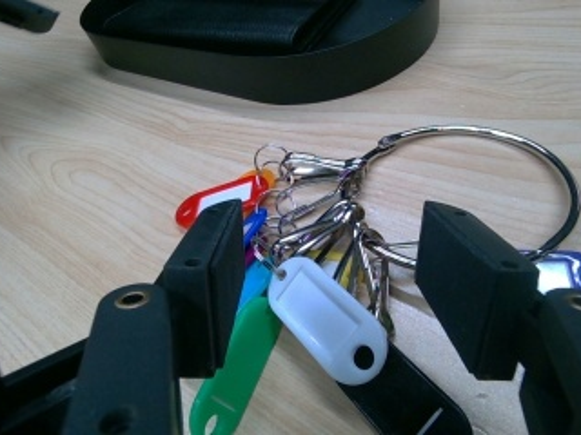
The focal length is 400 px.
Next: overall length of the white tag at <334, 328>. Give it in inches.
Around 1.7 inches.
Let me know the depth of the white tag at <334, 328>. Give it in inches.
Around 4.6 inches.
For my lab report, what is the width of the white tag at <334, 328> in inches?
Around 0.8 inches.
